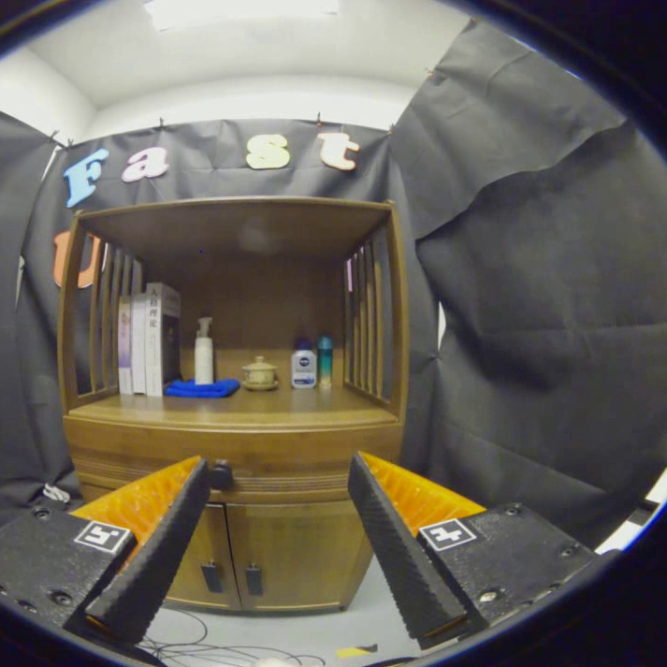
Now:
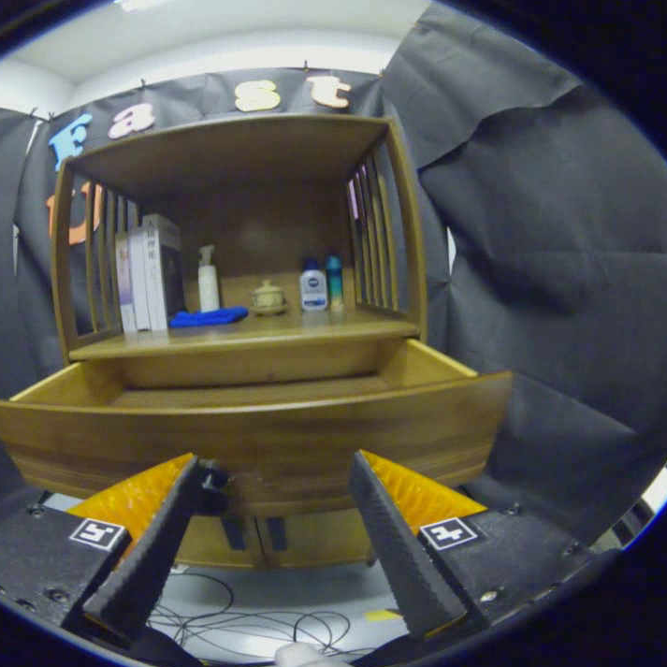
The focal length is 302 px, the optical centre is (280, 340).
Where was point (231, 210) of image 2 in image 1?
[232, 282]
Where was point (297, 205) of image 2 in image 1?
[297, 282]
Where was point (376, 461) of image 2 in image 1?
on the gripper
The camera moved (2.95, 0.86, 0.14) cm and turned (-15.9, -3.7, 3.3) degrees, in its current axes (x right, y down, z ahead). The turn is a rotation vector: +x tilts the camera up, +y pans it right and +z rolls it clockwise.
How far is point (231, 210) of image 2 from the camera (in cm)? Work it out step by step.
Match in image 1: (232, 282)
Lens distortion: too large to triangulate
Depth by eye ≈ 66.9 cm
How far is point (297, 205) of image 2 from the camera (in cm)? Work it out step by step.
Match in image 1: (297, 282)
Lens distortion: too large to triangulate
Depth by eye ≈ 66.9 cm
